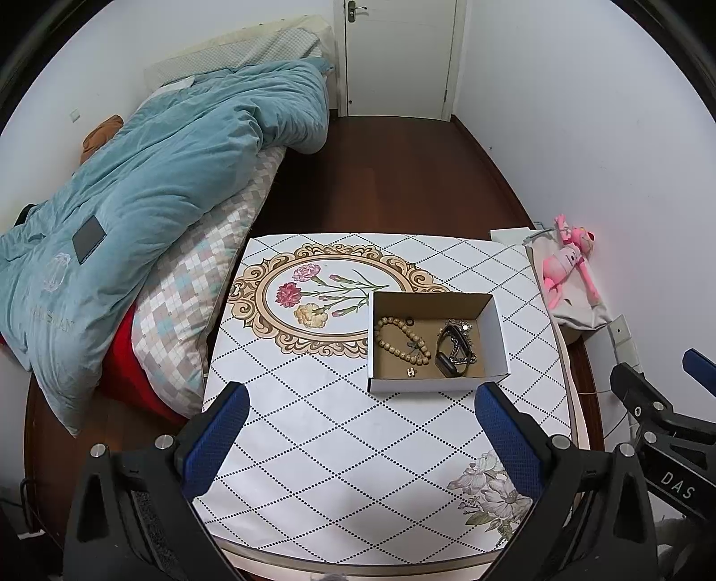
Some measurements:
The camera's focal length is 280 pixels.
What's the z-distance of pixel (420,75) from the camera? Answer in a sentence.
Along the camera's viewing axis, pixel (420,75) is 151.0 cm out.
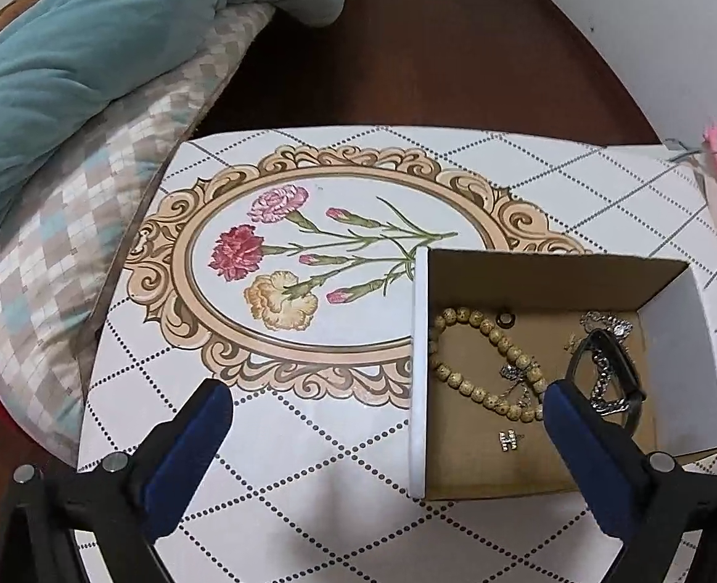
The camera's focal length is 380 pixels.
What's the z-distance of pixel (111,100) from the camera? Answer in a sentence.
Along the camera's viewing axis, pixel (111,100) is 33.6 cm out.
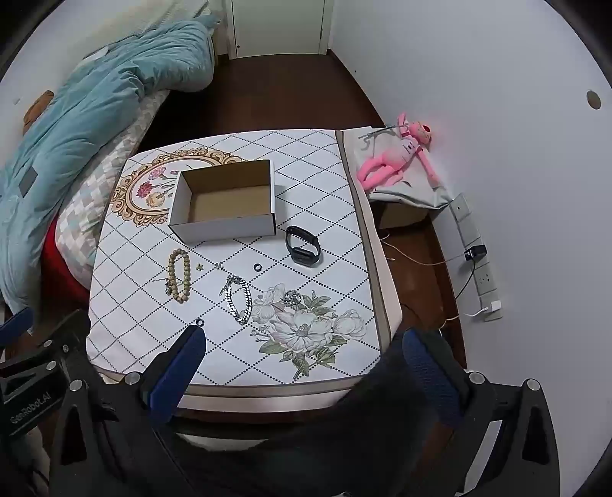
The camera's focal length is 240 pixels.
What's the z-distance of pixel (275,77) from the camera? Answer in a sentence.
Along the camera's viewing axis, pixel (275,77) is 137.0 cm out.
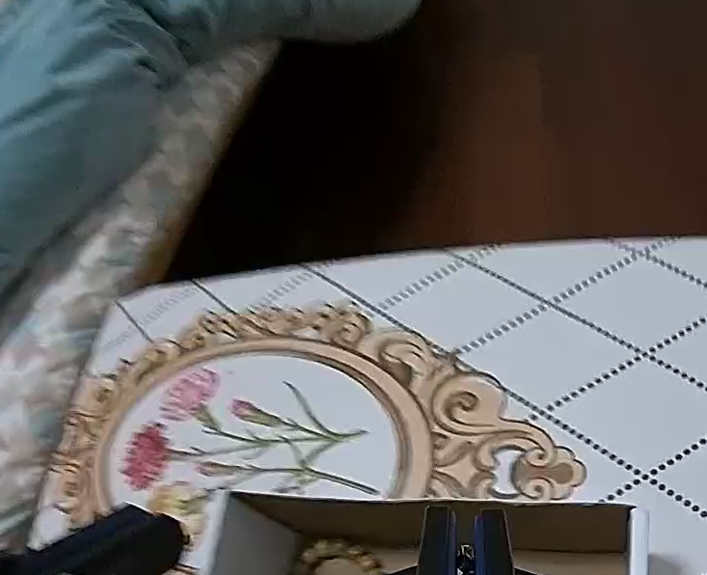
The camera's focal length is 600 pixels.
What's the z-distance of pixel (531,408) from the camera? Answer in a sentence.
Along the camera's viewing axis, pixel (531,408) is 28.7 cm out.
